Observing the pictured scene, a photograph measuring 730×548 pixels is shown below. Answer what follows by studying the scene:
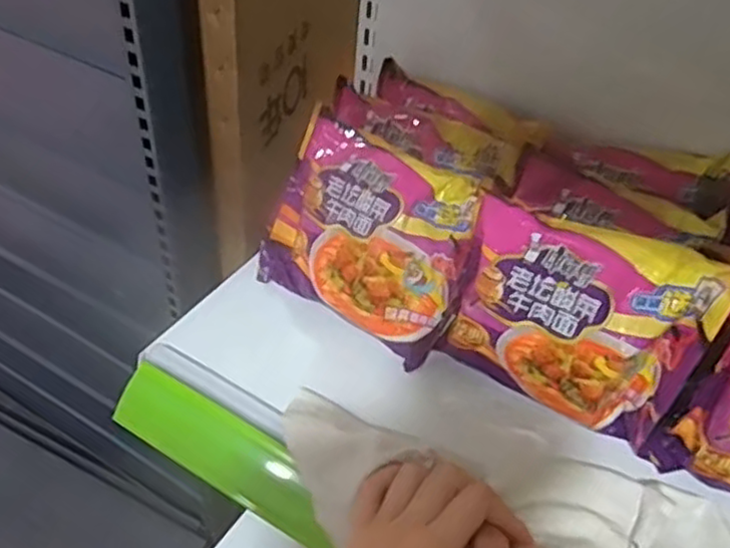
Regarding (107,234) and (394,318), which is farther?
(107,234)

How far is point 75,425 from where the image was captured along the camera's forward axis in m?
1.80

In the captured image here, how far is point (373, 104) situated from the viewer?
1.908 feet

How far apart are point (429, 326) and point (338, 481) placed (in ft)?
0.43

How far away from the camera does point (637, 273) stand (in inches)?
17.76

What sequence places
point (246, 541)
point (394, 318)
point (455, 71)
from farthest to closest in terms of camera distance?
point (246, 541) → point (455, 71) → point (394, 318)

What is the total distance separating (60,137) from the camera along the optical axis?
5.351 ft

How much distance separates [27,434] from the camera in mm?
1466

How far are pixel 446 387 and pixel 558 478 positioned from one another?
0.10 meters

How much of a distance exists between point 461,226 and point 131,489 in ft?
3.76

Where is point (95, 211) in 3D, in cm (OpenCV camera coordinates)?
(-66.9, -15.6, 172.0)

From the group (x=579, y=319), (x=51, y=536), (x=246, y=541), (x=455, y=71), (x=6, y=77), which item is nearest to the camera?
(x=579, y=319)

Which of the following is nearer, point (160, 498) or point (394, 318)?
point (394, 318)

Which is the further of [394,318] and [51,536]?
[51,536]

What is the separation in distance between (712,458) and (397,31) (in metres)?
0.40

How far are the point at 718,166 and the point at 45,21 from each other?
1433 millimetres

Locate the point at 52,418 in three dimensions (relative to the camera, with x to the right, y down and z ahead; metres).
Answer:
(-0.813, 0.375, 1.797)

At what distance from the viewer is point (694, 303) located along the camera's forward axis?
17.45 inches

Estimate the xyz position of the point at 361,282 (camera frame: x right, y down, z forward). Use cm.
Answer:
(-0.3, 0.6, 52.1)

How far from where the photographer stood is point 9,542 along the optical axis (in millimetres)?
1326

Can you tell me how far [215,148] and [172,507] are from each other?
0.81m

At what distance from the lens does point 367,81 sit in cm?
65.4

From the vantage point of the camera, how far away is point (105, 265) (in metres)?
1.77
